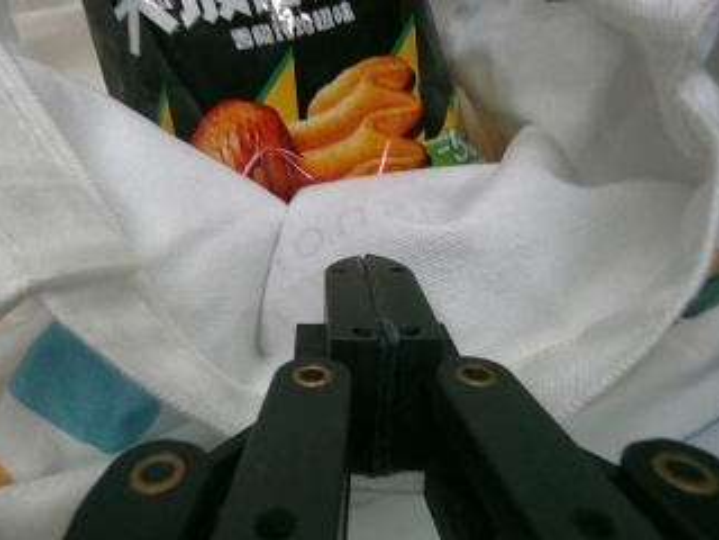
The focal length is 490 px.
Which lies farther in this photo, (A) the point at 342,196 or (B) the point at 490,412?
(A) the point at 342,196

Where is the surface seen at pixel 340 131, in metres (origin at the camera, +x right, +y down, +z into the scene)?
(-0.007, -0.046, 0.163)

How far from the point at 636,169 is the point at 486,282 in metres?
0.056

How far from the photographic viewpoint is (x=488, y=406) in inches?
2.59

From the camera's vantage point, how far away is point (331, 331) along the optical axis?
0.259ft

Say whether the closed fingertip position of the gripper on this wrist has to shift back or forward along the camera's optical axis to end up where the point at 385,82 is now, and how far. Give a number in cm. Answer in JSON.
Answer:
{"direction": "forward", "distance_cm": 5.3}

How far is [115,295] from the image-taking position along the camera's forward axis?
89 millimetres

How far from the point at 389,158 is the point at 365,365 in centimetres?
10.2

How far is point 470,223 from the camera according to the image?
11.3 cm

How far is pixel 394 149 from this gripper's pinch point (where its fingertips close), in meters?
0.073

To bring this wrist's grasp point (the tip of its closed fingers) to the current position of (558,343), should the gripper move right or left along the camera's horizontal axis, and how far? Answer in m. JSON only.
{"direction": "right", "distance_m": 0.045}

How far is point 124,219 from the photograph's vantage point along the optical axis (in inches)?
3.99

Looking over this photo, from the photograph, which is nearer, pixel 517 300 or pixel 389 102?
pixel 517 300

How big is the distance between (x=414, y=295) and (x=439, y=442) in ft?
0.085

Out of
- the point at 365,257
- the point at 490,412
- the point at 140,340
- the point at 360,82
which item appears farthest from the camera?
the point at 360,82

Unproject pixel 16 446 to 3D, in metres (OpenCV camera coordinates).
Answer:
(-0.090, 0.047, 0.120)

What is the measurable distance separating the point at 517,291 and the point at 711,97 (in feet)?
0.196

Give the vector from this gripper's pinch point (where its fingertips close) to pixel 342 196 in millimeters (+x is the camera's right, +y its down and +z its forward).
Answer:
(-3, -27, 15)

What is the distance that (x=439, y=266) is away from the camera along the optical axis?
113 mm

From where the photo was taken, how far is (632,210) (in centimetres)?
12.7

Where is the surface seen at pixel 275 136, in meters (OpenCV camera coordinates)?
(-0.027, -0.043, 0.156)

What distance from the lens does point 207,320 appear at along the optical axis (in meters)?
0.107

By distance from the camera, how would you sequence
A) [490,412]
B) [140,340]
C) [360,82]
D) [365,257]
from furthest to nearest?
[360,82] > [365,257] > [140,340] > [490,412]

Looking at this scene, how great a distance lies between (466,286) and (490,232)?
13mm

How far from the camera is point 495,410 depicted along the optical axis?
0.065 m

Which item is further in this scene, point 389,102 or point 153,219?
point 389,102
